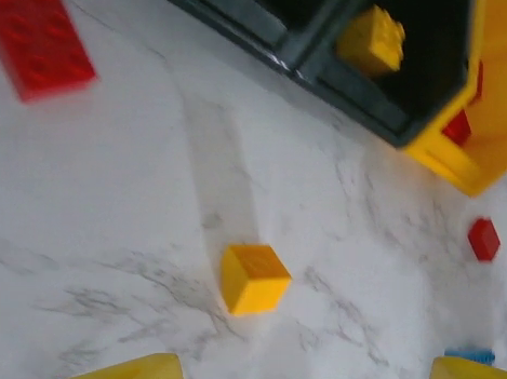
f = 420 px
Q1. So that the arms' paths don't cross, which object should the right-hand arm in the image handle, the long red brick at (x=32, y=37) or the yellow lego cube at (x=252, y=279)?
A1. the yellow lego cube

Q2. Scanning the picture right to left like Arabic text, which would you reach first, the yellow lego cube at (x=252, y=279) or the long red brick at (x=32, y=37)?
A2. the yellow lego cube

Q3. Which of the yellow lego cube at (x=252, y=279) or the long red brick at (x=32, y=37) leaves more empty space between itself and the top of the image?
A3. the yellow lego cube

